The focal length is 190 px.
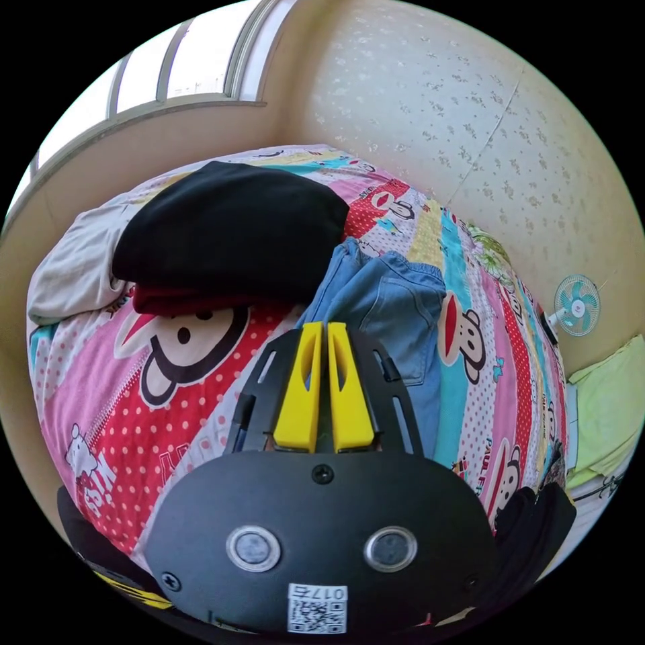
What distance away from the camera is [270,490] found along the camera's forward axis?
4.0 cm

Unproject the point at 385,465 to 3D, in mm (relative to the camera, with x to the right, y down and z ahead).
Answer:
(19, 40, 46)

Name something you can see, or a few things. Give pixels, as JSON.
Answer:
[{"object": "blue pants", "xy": [396, 302]}, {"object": "green cloth", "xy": [605, 403]}, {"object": "bedspread", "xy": [510, 376]}, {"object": "small fan", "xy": [576, 304]}, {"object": "black garment", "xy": [228, 228]}]

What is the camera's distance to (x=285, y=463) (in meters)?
0.047

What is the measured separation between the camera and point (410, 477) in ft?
0.138

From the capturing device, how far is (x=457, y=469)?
0.650 ft

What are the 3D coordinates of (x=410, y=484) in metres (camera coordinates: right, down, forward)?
(0.025, 0.044, 0.040)

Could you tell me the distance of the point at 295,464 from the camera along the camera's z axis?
0.153ft

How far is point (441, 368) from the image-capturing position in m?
0.277

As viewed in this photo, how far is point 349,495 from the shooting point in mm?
39

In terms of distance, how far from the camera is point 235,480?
0.041 m
